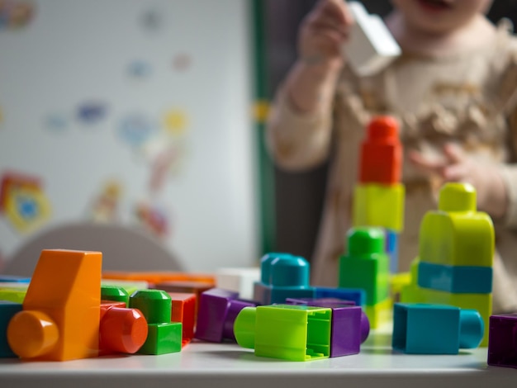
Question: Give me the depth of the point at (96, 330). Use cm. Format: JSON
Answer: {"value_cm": 70.9}

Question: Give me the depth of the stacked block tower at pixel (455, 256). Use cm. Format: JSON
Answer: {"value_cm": 82.9}

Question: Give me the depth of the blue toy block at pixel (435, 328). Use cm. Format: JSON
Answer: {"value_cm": 78.1}

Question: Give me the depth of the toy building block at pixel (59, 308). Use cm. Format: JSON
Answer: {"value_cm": 68.9}

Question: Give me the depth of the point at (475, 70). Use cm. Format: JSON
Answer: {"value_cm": 138.7}

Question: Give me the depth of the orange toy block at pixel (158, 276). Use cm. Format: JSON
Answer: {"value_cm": 96.6}

